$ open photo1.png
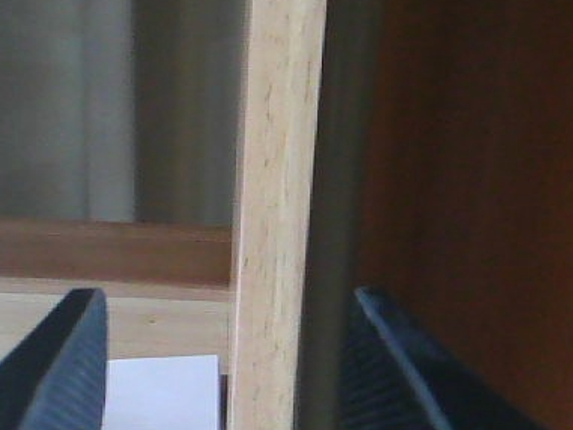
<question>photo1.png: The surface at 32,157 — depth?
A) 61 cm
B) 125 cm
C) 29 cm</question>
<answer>A</answer>
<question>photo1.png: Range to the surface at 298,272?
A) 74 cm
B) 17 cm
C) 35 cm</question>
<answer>B</answer>
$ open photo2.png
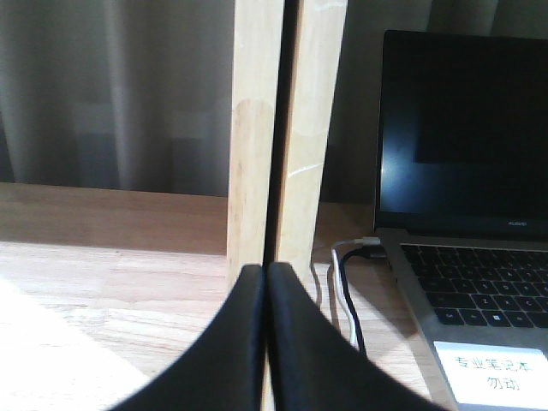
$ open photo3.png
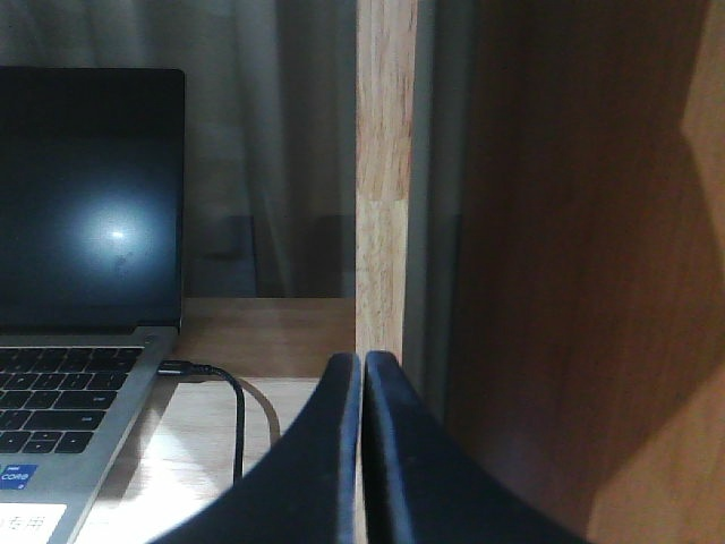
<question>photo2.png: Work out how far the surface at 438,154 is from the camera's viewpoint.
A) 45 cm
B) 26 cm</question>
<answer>A</answer>
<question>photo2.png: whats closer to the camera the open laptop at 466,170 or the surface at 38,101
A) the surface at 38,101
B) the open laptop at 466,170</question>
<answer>B</answer>
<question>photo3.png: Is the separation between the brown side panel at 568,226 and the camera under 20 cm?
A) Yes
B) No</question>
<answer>B</answer>
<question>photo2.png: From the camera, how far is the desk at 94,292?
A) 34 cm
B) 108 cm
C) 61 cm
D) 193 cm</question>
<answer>A</answer>
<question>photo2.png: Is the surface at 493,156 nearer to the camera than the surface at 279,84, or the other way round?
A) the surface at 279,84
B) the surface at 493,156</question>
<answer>A</answer>
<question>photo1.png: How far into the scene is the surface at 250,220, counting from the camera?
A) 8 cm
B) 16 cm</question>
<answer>B</answer>
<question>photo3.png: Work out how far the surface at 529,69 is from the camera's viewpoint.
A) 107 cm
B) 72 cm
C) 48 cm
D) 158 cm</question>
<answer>C</answer>
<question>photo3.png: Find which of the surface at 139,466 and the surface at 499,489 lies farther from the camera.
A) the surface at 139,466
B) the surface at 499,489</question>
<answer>A</answer>
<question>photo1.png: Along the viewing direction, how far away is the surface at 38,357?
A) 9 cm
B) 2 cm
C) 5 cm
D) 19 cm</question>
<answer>A</answer>
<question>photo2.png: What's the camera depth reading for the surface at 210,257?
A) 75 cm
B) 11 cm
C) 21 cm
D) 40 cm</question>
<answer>D</answer>
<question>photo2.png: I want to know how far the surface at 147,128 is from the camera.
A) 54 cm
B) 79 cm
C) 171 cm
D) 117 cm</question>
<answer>A</answer>
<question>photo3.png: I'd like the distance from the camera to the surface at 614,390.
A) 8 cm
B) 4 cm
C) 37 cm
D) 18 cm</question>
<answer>C</answer>
